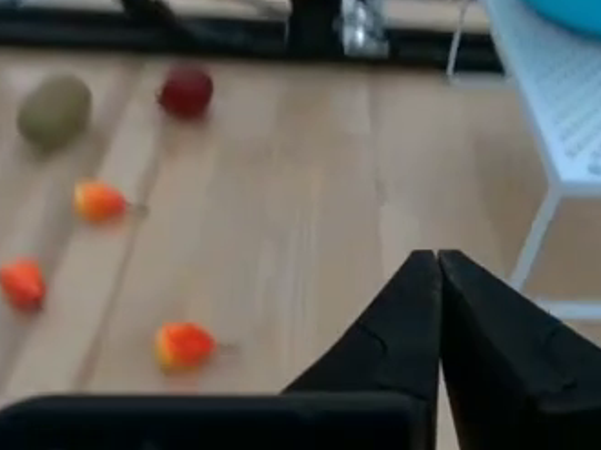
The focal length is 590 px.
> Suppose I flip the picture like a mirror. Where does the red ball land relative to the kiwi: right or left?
Left.
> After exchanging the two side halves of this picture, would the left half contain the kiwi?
No.
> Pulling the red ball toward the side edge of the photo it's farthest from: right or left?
Right.
